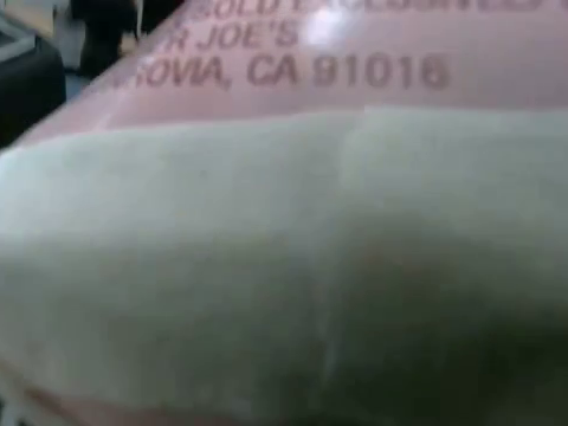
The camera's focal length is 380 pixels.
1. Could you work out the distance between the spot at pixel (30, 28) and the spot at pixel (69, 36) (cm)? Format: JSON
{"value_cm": 26.3}
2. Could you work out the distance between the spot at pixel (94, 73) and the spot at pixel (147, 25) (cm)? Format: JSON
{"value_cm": 11.6}
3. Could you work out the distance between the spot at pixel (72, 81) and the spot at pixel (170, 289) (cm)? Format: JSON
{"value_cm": 65.3}
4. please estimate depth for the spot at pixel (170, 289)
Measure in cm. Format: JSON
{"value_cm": 4.4}
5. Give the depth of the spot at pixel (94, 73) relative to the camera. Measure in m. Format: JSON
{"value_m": 0.588}
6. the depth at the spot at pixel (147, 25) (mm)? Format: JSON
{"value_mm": 565}
